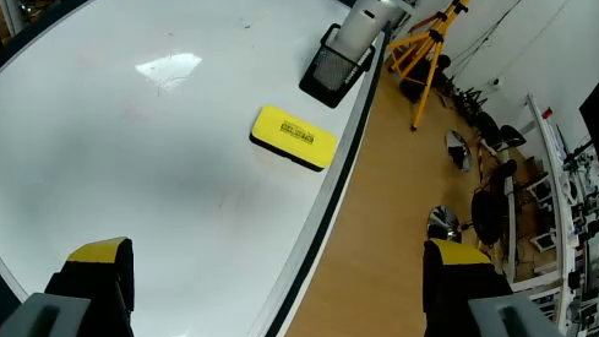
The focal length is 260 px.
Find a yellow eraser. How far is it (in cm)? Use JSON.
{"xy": [278, 131], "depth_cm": 32.8}
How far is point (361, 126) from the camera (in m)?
0.41
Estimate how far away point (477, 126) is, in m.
1.48
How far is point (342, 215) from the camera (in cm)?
120.5
